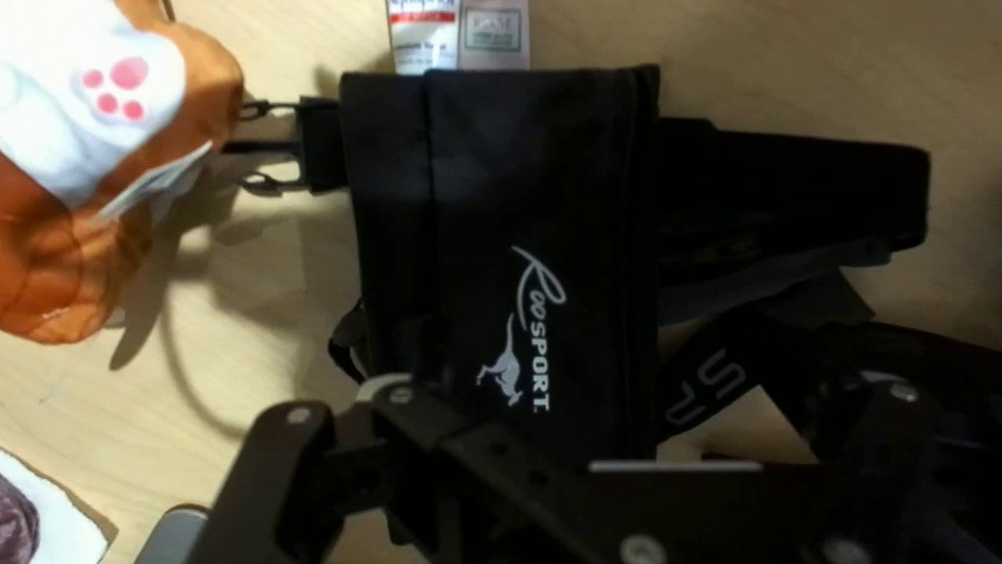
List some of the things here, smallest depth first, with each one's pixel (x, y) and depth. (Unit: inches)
1. orange plush toy: [111, 111]; 6.0 in
2. black pouch: [508, 212]; 7.0 in
3. black strap: [316, 144]; 7.8 in
4. black strap: [351, 333]; 8.3 in

